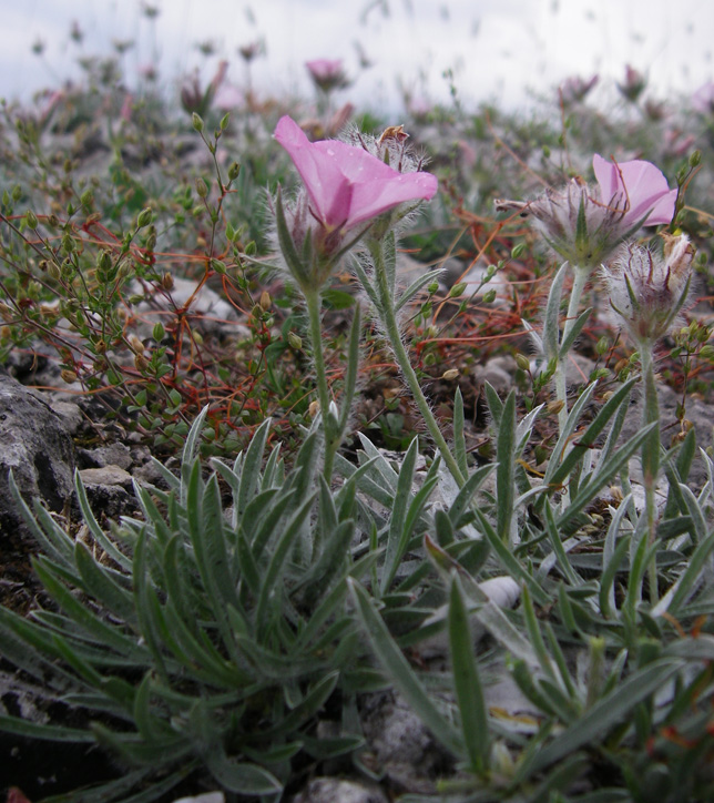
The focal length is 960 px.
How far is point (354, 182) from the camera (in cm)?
22.2
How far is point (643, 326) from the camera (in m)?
0.247
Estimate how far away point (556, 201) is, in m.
0.274
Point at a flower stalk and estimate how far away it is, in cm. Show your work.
Position in the image: (404, 355)
Edge pixels: (368, 240), (459, 486)
Size in pixels = √((459 − 368)² + (486 − 240)²) = 262 px
True size ≈ 6.8 cm
Depth = focal length × true size / size in pixels = 960 × 6.8 / 262 = 24.9 cm
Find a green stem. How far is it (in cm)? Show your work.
Position in the image: (651, 455)
Edge pixels: (646, 342), (653, 603)
Size in pixels = √((653 − 646)² + (603 − 342)²) = 261 px
True size ≈ 6.5 cm
Depth = focal length × true size / size in pixels = 960 × 6.5 / 261 = 23.9 cm
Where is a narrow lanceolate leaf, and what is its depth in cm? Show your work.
Position in the image: (468, 683)
Edge pixels: (455, 575), (481, 774)
Size in pixels = √((481 − 455)² + (774 − 575)²) = 201 px
True size ≈ 4.1 cm
Depth = focal length × true size / size in pixels = 960 × 4.1 / 201 = 19.6 cm
